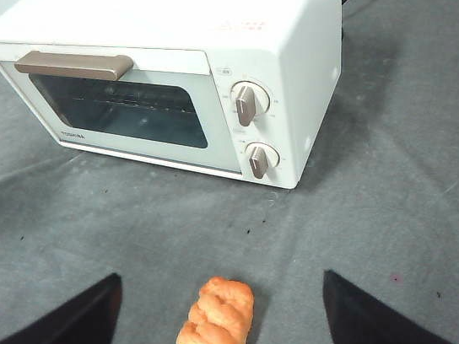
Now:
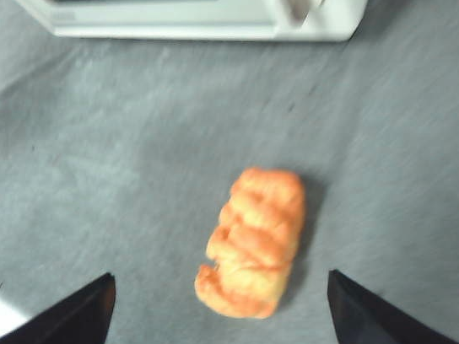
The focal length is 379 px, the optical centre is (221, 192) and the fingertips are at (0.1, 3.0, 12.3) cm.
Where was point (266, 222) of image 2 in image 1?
[226, 321]
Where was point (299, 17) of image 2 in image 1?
[260, 173]
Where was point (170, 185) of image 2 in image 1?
[146, 283]
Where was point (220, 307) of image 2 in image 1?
out of view
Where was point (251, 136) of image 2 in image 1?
[216, 250]
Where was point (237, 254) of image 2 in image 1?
out of view
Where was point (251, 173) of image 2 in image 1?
[217, 280]
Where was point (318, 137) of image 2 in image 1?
[266, 257]
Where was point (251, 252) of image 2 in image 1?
out of view
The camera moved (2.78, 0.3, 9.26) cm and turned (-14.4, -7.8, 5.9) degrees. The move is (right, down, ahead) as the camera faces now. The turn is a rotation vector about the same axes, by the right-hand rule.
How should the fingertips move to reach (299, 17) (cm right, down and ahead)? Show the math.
Match in image 1: (260, 173)
Lens distortion: small
Corrected for the turn = (260, 173) rotated by (14.4, 7.8, -5.9) degrees = (309, 65)
Parallax in y = 65 - 17 = 48 px
Pixels from centre = 65 - 192 = -127 px
Depth = (focal length * move down - pixels from centre * move ahead) / parallax = (379 * 0.3 - (-127) * 9.26) / 48 = (113.7 - (-1176.02)) / 48 = 1289.72 / 48 = 26.9 cm
Right of the camera = (x - centre x) * depth / focal length = (299 - 221) * 26.9 / 379 = 5.5 cm
Down from the camera = (y - centre y) * depth / focal length = (17 - 192) * 26.9 / 379 = -12.4 cm
Offset = (right, down, depth) - fingertips = (5.5, -12.4, 26.9) - (0.1, 3.0, 12.3) = (5.4, -15.4, 14.6) cm
Between the fingers? no
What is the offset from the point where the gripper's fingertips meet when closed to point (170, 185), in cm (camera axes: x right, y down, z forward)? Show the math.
Match in image 1: (146, 283)
Lens distortion: small
Corrected for the turn = (146, 283) rotated by (14.4, 7.8, -5.9) degrees = (205, 190)
Parallax in x = 205 - 170 = 35 px
Pixels from centre = 205 - 221 = -16 px
Depth = (focal length * move right - pixels from centre * move ahead) / parallax = (379 * 2.78 - (-16) * 9.26) / 35 = (1053.62 - (-148.16)) / 35 = 1201.78 / 35 = 34.3 cm
Right of the camera = (x - centre x) * depth / focal length = (170 - 221) * 34.3 / 379 = -4.6 cm
Down from the camera = (y - centre y) * depth / focal length = (185 - 192) * 34.3 / 379 = -0.6 cm
Offset = (right, down, depth) - fingertips = (-4.6, -0.6, 34.3) - (0.1, 3.0, 12.3) = (-4.7, -3.6, 22.0) cm
Between the fingers? no
